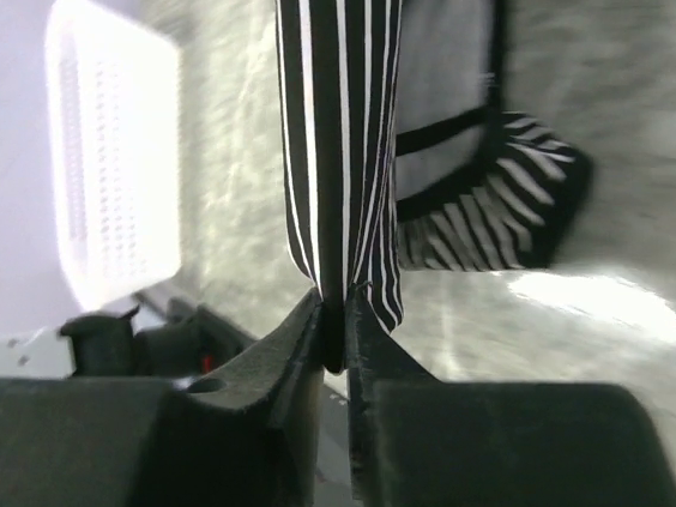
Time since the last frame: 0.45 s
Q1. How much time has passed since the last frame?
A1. 0.45 s

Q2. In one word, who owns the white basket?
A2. Unknown

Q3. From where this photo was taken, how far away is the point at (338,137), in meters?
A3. 0.129 m

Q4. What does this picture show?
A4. A close-up view from a gripper holding black fabric with white stripes above a grey surface, with more striped fabric lying below and a white plastic basket off to the left.

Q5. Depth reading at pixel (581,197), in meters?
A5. 0.184 m

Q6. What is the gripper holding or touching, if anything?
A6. It is pinching a piece of black fabric with white stripes.

